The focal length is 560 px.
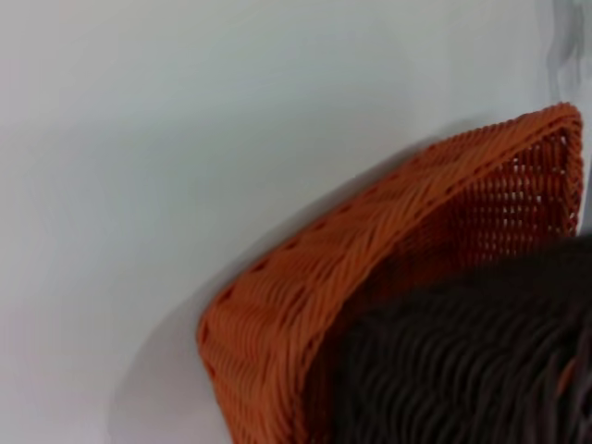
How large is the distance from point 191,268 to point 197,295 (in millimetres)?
15

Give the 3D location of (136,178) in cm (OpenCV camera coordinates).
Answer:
(-7.1, -1.9, 24.1)

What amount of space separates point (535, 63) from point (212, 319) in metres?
0.395

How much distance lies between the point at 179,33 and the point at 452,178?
14.4 cm

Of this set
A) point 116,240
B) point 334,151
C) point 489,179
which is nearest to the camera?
point 116,240

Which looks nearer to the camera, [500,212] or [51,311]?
[51,311]

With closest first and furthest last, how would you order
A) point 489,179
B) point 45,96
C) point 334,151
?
point 45,96 → point 334,151 → point 489,179

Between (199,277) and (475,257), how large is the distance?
0.803ft

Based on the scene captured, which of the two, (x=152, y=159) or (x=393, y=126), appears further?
(x=393, y=126)

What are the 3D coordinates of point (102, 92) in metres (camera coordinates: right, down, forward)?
(-0.079, -0.051, 0.223)

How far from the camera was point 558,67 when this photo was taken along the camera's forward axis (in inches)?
21.46

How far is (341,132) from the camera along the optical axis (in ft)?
1.094

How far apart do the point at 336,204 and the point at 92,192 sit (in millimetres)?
156

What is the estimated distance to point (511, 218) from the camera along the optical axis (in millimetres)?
410

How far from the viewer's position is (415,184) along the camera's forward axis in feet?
0.913

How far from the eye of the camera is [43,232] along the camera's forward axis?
217 millimetres

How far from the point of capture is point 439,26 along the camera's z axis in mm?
383

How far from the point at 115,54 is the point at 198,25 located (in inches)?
1.67

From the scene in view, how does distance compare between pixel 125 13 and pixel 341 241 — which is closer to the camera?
pixel 125 13

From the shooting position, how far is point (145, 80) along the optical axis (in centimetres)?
23.5

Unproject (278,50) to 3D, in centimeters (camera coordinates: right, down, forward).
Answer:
(-1.2, -8.7, 28.4)

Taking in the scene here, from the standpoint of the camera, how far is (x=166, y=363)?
0.897 feet

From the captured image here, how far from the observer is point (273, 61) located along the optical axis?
28.3 centimetres
